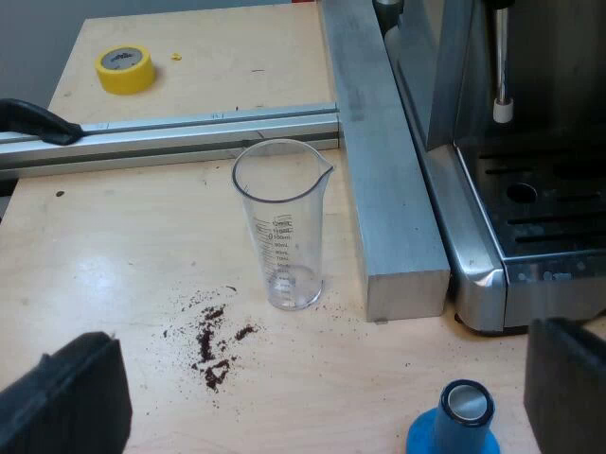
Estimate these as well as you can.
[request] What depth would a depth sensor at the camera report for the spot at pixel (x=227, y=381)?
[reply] ~36.1 centimetres
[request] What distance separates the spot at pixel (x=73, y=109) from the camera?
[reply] ~58.2 centimetres
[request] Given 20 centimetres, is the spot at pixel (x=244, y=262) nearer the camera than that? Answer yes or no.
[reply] no
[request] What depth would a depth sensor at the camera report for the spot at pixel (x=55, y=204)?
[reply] ~48.1 centimetres
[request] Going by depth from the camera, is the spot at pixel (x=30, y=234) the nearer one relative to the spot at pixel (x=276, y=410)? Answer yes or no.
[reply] no
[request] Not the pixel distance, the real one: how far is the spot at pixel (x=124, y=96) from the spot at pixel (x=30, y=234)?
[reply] ~19.7 centimetres
